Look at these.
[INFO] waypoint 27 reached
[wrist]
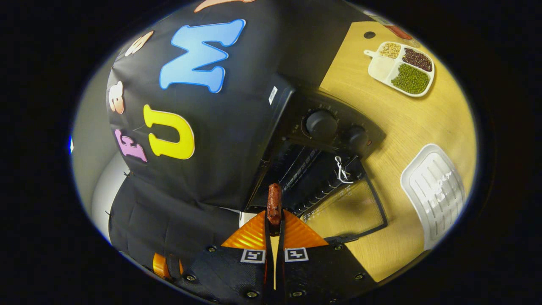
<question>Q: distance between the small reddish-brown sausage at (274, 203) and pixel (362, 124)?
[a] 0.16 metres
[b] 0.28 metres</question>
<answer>a</answer>
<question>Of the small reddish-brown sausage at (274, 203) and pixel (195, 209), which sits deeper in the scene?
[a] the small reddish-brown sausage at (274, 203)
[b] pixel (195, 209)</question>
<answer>b</answer>
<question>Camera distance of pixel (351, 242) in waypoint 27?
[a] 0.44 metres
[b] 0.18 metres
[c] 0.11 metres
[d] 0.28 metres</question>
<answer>b</answer>
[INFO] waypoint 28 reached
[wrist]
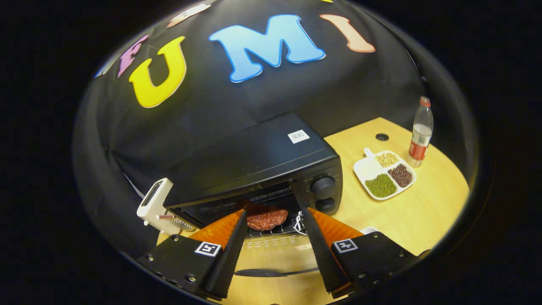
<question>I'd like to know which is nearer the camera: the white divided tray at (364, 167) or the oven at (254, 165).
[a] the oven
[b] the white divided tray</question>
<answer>a</answer>
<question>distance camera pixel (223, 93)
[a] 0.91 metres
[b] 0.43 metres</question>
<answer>b</answer>
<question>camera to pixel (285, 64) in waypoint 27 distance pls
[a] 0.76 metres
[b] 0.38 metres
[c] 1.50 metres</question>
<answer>b</answer>
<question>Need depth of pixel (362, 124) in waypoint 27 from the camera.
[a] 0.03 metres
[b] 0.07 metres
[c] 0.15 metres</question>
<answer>c</answer>
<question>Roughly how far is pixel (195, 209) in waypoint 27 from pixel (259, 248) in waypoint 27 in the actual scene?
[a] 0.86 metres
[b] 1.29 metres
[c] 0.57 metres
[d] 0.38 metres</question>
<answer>a</answer>
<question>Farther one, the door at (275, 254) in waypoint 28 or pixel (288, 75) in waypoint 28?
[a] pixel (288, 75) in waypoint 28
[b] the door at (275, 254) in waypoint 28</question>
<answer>a</answer>
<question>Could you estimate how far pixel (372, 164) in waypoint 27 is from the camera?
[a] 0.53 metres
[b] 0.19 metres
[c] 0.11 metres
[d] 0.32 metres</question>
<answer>b</answer>
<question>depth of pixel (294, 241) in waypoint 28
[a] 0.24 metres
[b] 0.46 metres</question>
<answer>a</answer>
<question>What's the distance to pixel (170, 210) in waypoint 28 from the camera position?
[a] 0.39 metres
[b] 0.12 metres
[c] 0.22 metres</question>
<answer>c</answer>
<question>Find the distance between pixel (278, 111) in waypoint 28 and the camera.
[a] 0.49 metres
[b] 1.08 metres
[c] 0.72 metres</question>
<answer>a</answer>
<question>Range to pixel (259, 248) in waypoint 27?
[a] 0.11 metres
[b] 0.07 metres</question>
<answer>b</answer>
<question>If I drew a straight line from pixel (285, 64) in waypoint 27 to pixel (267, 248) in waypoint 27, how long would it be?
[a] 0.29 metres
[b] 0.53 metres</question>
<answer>b</answer>
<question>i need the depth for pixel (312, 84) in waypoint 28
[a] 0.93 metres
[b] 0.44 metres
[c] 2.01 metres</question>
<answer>b</answer>
